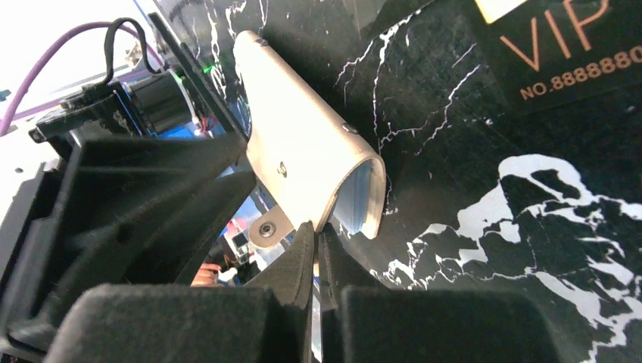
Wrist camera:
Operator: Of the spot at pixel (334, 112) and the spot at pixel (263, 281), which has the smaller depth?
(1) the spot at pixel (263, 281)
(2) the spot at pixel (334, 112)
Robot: 1
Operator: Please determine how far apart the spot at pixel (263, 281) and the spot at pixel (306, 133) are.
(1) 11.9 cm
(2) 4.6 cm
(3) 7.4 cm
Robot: 3
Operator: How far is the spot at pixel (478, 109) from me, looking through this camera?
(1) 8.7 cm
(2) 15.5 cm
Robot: 1
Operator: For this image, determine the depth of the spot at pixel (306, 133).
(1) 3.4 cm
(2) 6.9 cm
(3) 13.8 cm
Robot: 3
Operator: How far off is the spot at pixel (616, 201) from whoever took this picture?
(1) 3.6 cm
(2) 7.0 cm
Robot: 2
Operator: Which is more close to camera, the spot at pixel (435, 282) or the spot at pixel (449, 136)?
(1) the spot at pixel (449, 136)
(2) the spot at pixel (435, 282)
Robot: 1
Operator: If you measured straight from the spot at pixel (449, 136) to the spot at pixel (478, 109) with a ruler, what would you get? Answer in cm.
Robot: 1.5 cm
